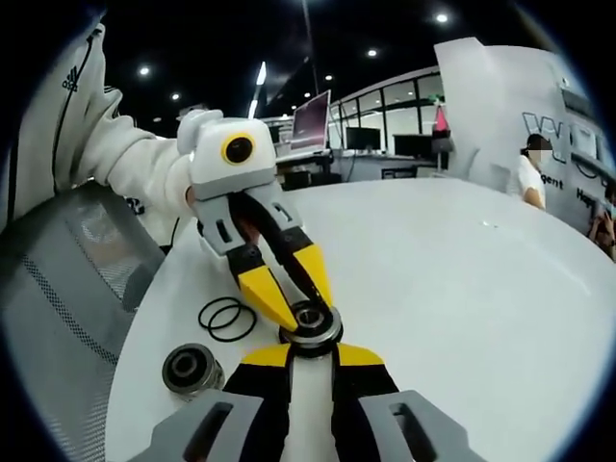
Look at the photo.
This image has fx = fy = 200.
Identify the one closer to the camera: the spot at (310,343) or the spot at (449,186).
spot at (310,343)

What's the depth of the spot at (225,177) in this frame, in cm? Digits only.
14.7

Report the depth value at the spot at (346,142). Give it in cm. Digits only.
240.8

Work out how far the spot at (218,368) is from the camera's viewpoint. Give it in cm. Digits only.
10.3

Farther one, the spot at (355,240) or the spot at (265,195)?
spot at (355,240)

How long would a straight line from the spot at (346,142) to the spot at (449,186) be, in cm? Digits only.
209.2

